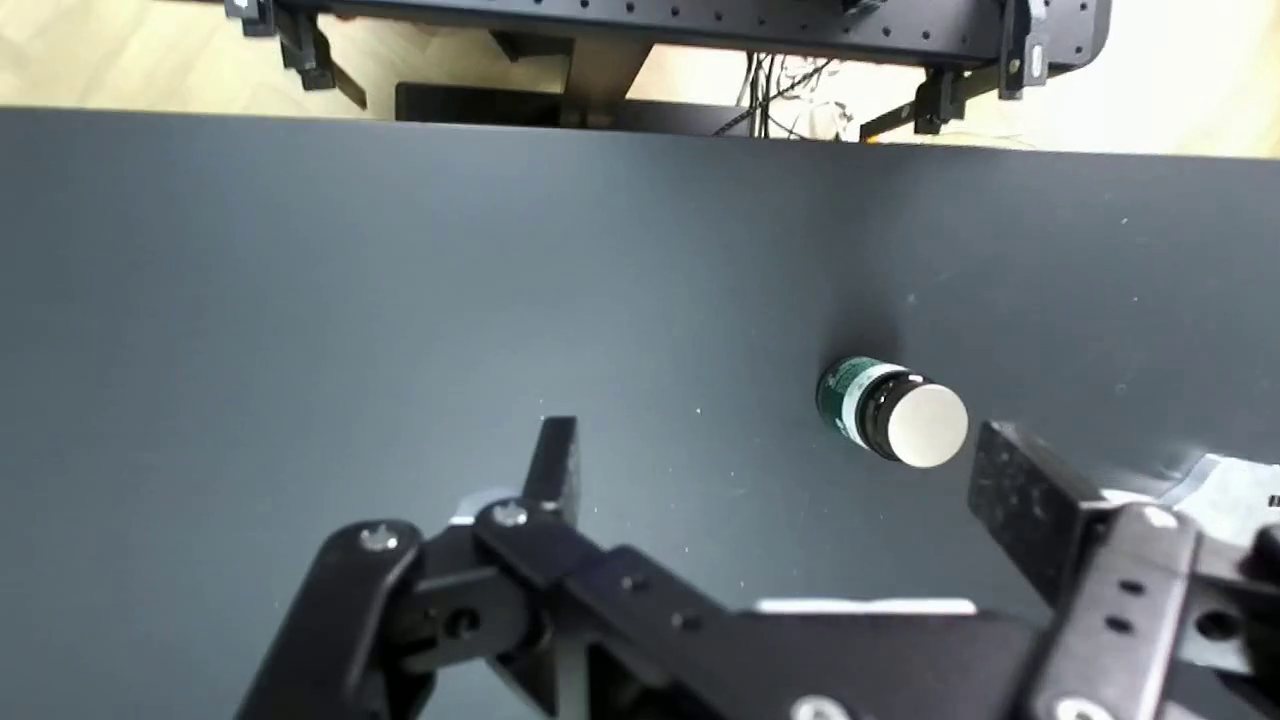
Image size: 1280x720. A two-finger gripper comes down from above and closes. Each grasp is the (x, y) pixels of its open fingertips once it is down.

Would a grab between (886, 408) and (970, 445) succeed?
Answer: No

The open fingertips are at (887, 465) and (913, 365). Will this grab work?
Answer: Yes

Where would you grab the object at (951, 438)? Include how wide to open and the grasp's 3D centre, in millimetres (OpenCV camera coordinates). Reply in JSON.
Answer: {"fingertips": [[874, 469], [925, 361]], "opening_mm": 82, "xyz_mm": [176, 36, 506]}

